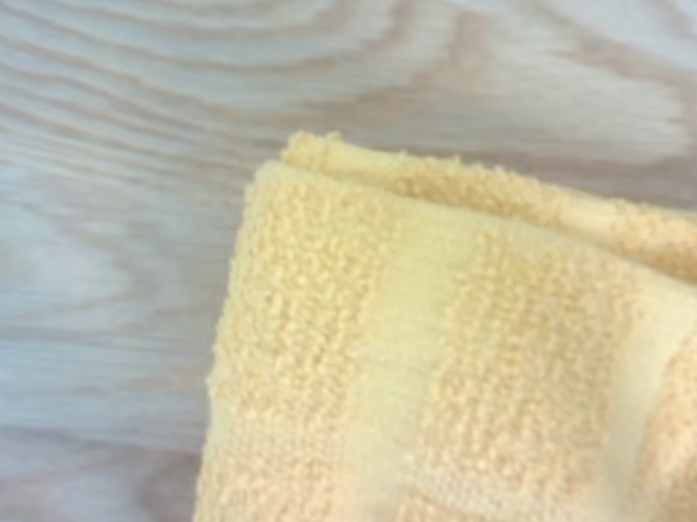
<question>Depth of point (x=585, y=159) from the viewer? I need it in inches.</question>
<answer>7.0 inches.</answer>
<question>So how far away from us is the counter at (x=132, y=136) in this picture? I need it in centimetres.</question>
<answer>16.3 centimetres.</answer>
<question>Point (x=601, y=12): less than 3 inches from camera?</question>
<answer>No.</answer>
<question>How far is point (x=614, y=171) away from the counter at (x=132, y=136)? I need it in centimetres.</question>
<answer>10.7 centimetres.</answer>
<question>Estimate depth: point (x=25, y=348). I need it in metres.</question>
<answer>0.163 metres.</answer>
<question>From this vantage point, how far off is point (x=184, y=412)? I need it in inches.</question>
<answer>6.6 inches.</answer>
